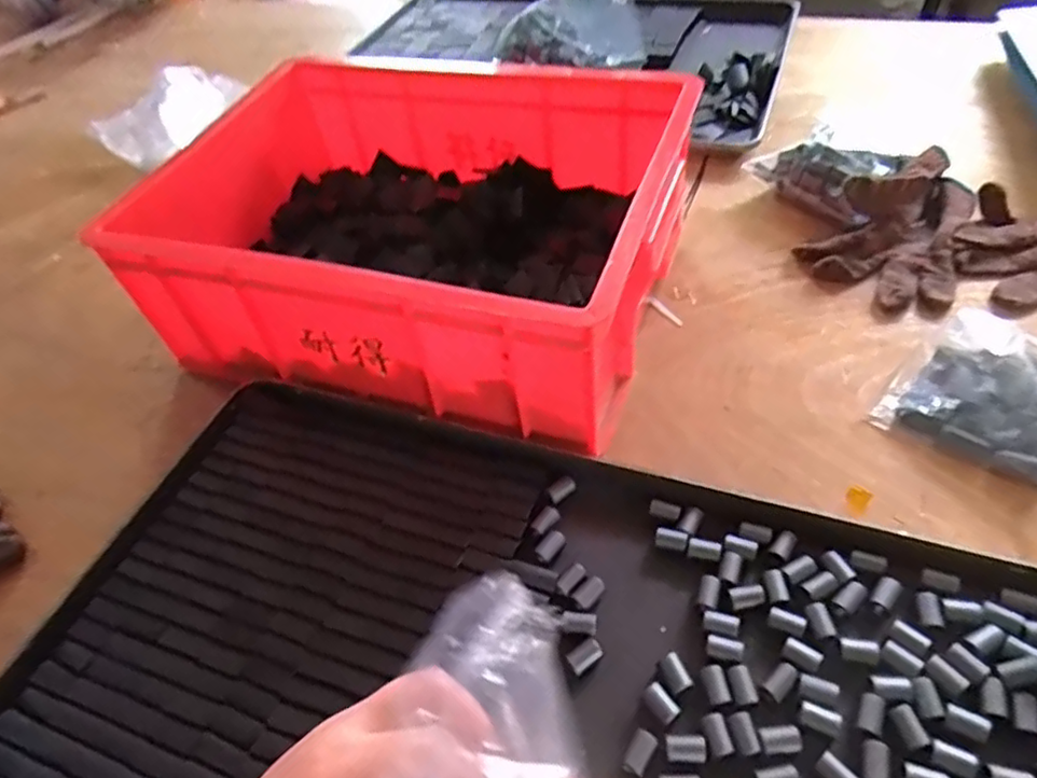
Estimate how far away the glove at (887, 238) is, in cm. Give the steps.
Edges: (792, 253), (954, 253)
True size: about 14.2 cm
Size in pixels = 954 - 792 = 162 px
Focal length: about 690 px
Depth = focal length * true size / size in pixels = 690 * 14.2 / 162 = 60.5 cm
